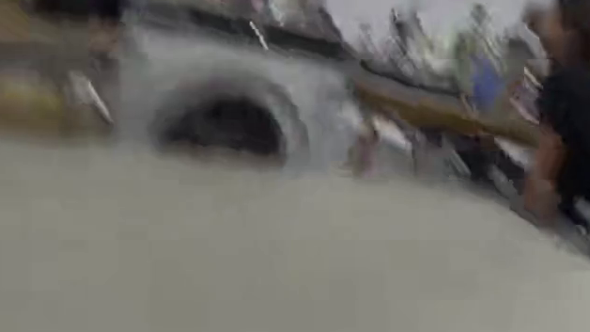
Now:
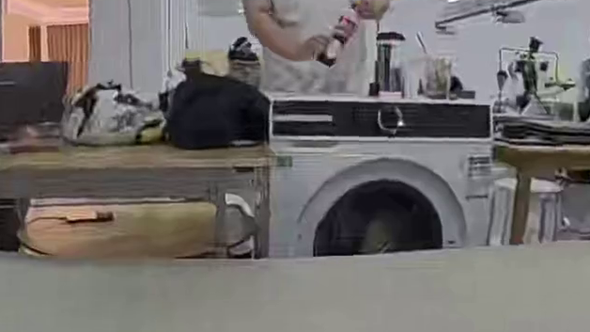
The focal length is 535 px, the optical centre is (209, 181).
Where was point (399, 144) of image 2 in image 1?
[256, 62]
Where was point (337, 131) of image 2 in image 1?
[198, 39]
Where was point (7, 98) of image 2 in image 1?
out of view
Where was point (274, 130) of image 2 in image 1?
[137, 26]
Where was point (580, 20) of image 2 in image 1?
out of view
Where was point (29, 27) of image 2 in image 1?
out of view
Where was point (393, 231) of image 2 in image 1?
[232, 140]
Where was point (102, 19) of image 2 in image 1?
out of view
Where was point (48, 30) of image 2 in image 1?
out of view
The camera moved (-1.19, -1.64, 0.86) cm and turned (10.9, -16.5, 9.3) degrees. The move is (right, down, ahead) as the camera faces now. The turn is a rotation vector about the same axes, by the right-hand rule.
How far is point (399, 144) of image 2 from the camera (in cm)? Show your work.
Same point in image 1: (256, 62)
Lens distortion: too large to triangulate
Estimated depth: about 123.6 cm
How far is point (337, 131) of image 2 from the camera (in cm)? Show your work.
Same point in image 1: (198, 39)
Lens distortion: small
Corrected for the turn = (198, 39) rotated by (-10.9, 16.5, -9.3) degrees = (338, 133)
Shift in y = 133 - 131 = 2 px, too small to triangulate
Estimated depth: about 123.8 cm
